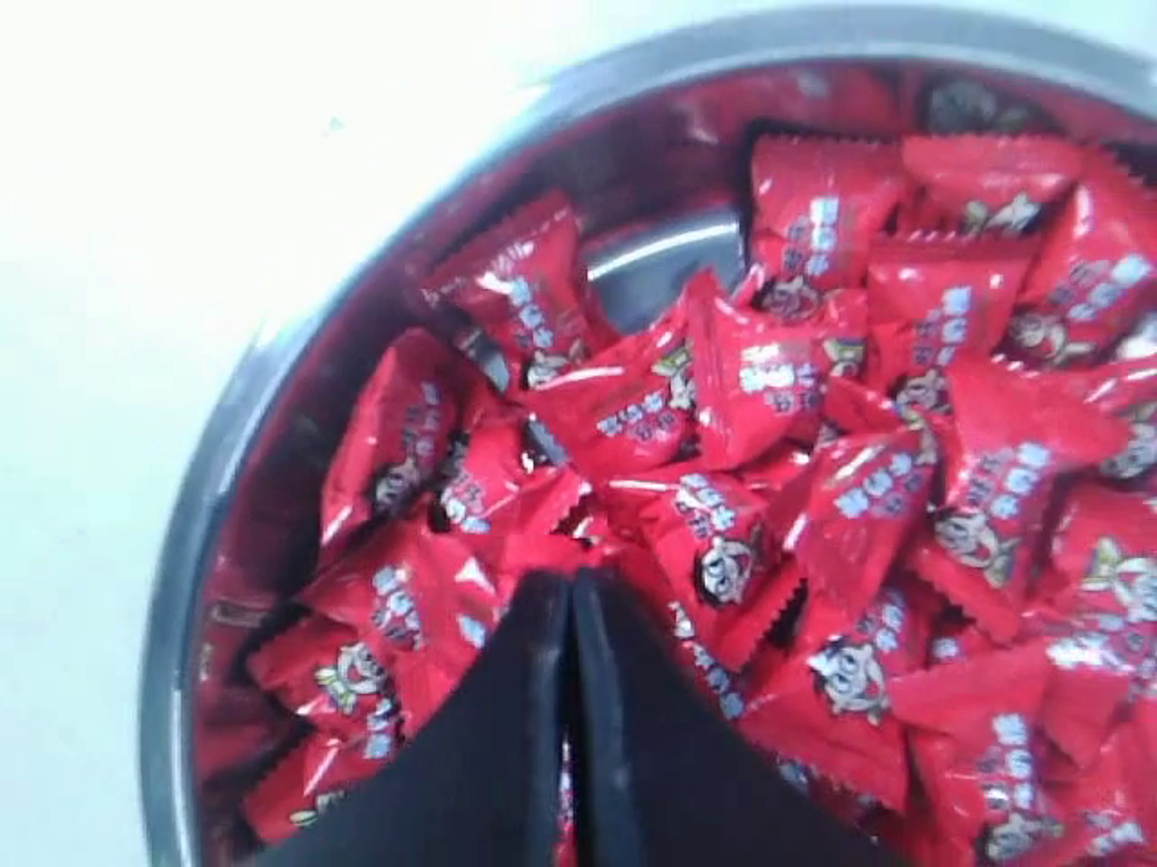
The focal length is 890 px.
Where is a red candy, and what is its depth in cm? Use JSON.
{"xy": [986, 181], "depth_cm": 14.9}
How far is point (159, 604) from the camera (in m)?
0.150
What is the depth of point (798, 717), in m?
0.148
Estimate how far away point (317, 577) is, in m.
0.168
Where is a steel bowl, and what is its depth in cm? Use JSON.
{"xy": [640, 130], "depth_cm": 15.5}
